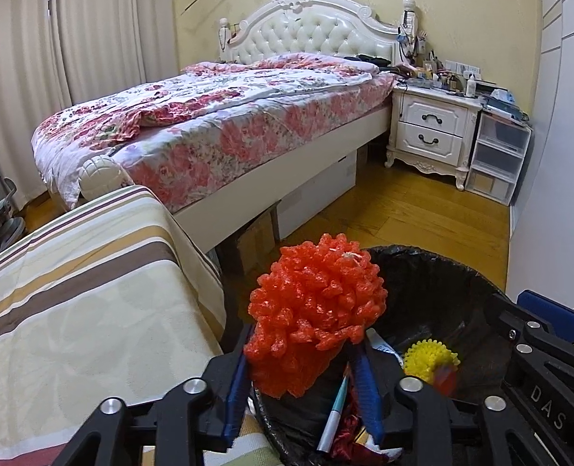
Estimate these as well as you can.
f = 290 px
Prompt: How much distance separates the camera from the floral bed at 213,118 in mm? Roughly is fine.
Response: 697 mm

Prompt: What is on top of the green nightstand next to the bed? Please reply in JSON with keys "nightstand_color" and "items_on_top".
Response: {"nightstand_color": "white, not green", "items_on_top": "a clutter of small items, including bottles"}

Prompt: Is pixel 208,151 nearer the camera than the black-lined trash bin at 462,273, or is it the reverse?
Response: The black-lined trash bin at 462,273

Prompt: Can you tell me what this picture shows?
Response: A gripper holds a crinkly red-orange object above a round black container of assorted items, in a bedroom with a striped bed covering in front and a floral-covered bed and white nightstand behind.

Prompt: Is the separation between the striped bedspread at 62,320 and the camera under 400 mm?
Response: Yes

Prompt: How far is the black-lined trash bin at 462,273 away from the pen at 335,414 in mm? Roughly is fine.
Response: 202 mm

